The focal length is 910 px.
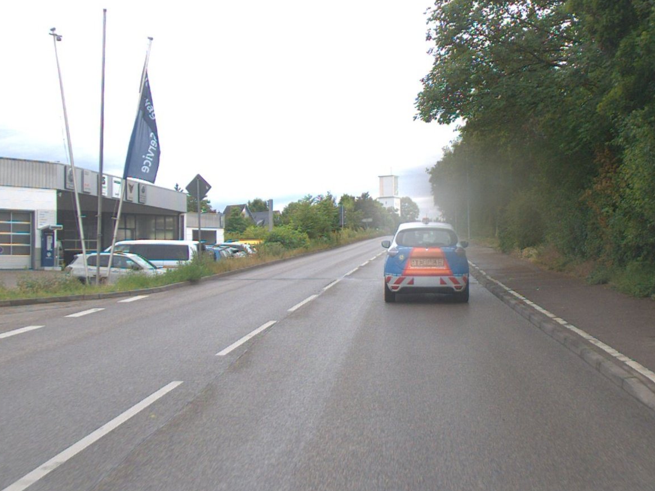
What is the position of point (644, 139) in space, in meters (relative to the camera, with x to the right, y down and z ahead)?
(5.69, -1.82, 15.96)

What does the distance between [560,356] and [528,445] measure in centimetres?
450

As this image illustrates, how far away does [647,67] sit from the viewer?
1454 cm

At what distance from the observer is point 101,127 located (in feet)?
80.2

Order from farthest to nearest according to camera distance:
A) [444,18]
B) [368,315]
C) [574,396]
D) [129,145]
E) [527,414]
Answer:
1. [129,145]
2. [444,18]
3. [368,315]
4. [574,396]
5. [527,414]

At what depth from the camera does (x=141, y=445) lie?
659cm

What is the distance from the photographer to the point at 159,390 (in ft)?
28.3

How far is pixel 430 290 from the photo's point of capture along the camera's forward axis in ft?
56.3

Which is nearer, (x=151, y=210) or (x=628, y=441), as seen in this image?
(x=628, y=441)

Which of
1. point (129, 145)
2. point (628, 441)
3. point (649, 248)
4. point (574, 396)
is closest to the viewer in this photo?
point (628, 441)

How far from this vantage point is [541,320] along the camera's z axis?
13.5m

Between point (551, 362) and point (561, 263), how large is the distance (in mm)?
15969

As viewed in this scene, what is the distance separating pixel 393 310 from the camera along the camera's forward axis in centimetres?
1675

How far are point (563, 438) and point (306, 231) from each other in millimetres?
52500

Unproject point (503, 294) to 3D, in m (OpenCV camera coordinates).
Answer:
(3.66, 0.99, 18.81)

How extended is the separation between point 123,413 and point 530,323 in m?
7.99

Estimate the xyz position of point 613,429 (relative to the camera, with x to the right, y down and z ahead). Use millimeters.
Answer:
(2164, 1330, 6795)

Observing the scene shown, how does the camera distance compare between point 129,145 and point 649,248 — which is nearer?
point 649,248

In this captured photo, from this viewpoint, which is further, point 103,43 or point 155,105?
point 155,105

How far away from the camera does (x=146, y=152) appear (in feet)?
84.6

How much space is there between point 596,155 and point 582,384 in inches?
648

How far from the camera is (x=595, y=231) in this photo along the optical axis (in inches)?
889

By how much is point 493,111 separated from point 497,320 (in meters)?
8.98
